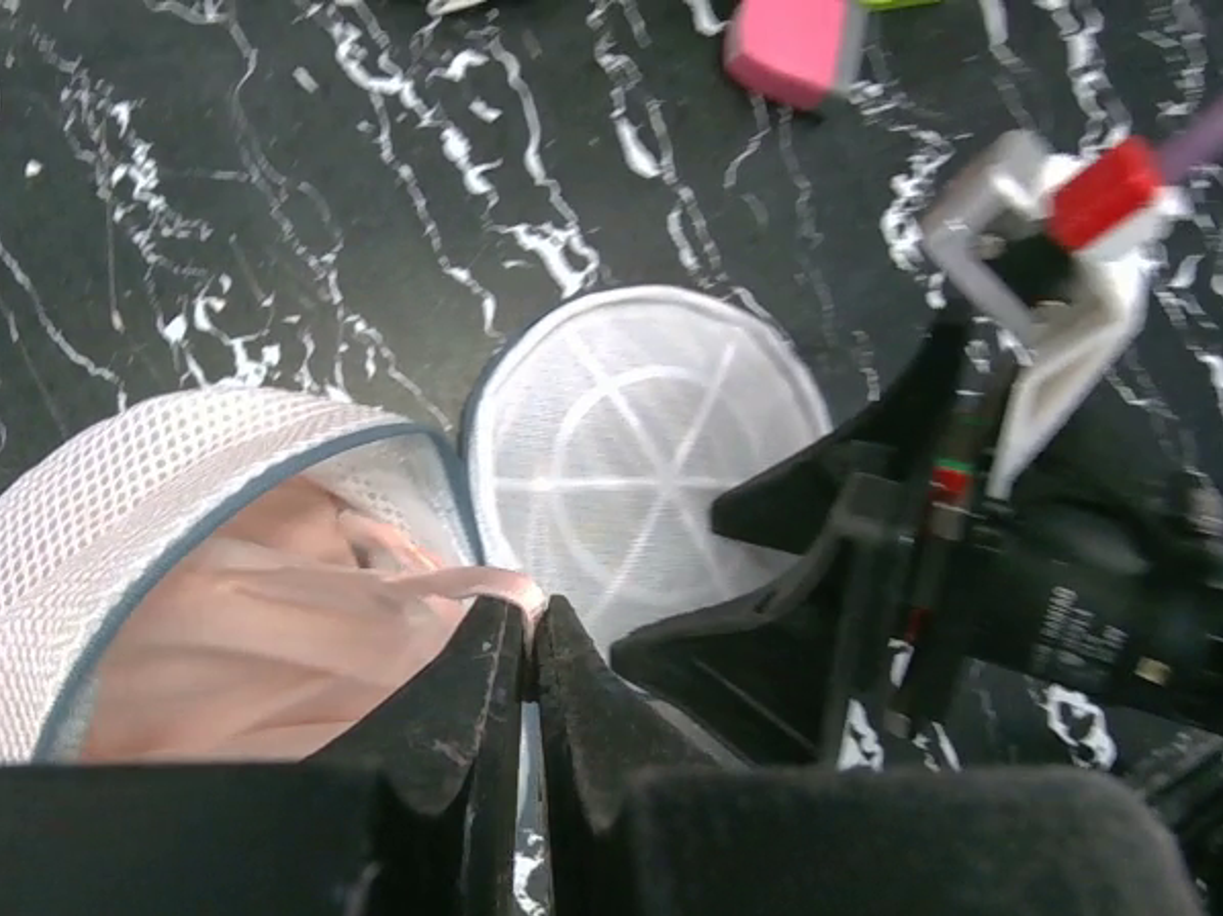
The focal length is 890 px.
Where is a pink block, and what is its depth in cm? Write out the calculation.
Position in the image: (776, 76)
Opposite edges: (725, 55), (841, 55)
Size in the image = 841 − 725 = 116 px
Physical size ≈ 4.8 cm
Depth = focal length × physical size ÷ size in the image = 890 × 4.8 ÷ 116 = 36.8 cm
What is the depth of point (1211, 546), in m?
0.21
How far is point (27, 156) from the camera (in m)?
0.31
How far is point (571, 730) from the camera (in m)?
0.09
